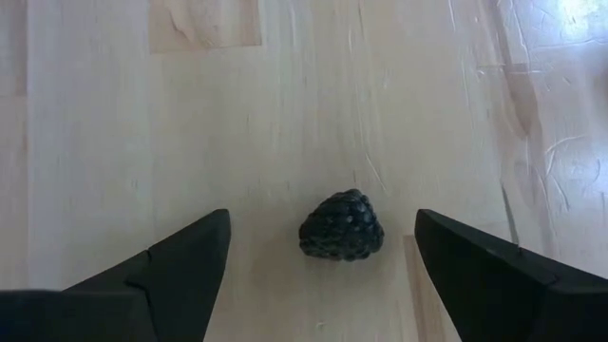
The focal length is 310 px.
Operator: What's the camera's distance to the dark brown bumpy berry near (343, 225)? I need it in centimeters.
Robot: Looks like 9.7 centimeters.
Operator: Measure how far the dark brown bumpy berry near (343, 225) and point (283, 293) are from each other. I need it in centimeters.
Robot: My estimate is 3.6 centimeters.
Operator: What depth would a depth sensor at the camera report for point (489, 183)? I need it in centimeters.
Robot: Depth: 12.3 centimeters.
Operator: How far does point (283, 293) lie from the point of view of this shot? I need it in centimeters.
Robot: It's 11.1 centimeters away.
Operator: distance from point (430, 104) to point (90, 114)? I need it in centimeters.
Robot: Approximately 13.3 centimeters.
Operator: How far away does point (90, 114) sit from the point where this was shot? I need it in centimeters.
Robot: Maybe 11.5 centimeters.
Operator: Range to point (516, 214)? I need it in centimeters.
Robot: Close to 12.2 centimeters.
Operator: Depth of point (414, 135) from the viewer? I need it in centimeters.
Robot: 12.4 centimeters or so.
